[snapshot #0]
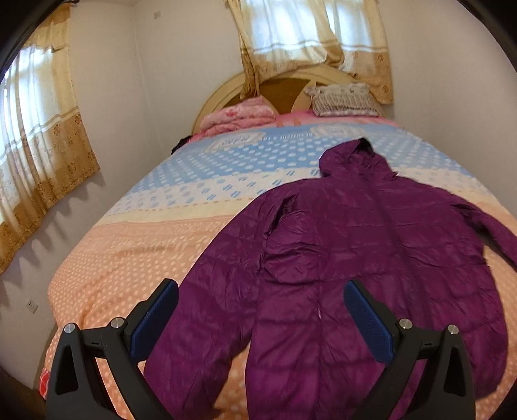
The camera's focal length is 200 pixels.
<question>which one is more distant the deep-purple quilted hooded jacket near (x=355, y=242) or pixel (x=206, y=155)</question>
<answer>pixel (x=206, y=155)</answer>
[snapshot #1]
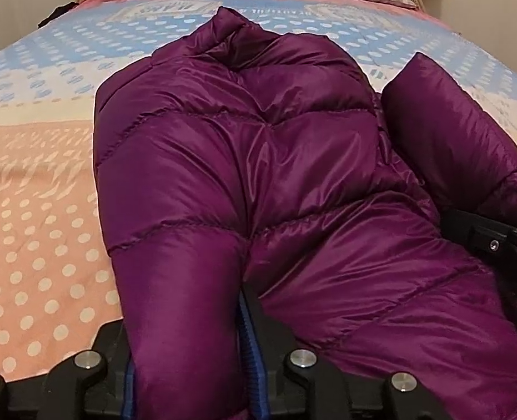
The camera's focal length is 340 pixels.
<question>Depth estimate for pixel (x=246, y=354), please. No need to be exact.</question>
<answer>9 cm</answer>
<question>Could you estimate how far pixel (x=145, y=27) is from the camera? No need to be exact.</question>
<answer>65 cm</answer>
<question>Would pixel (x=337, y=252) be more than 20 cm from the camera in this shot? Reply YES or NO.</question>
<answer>NO</answer>
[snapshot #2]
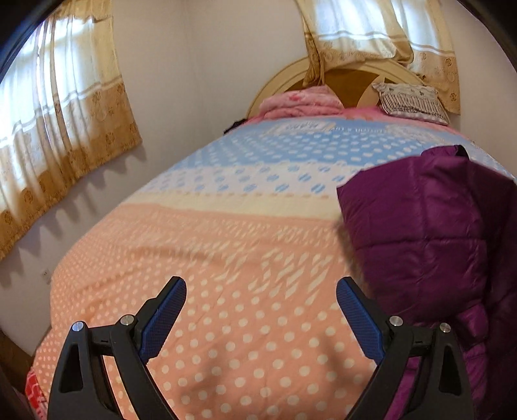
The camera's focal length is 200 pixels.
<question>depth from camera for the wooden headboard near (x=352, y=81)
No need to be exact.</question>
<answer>117 cm</answer>
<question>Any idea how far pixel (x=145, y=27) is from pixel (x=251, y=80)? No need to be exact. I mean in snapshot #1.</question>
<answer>65 cm</answer>
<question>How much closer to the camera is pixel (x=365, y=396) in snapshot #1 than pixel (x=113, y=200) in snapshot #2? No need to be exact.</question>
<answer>109 cm</answer>
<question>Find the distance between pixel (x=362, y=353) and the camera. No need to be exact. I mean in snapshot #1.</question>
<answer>10 cm</answer>
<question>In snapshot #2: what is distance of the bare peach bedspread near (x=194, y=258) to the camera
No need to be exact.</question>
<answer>27 cm</answer>
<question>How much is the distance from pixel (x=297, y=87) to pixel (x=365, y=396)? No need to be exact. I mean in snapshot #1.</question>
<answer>13 cm</answer>
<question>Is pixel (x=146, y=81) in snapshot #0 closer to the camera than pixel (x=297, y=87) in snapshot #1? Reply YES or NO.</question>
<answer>NO</answer>
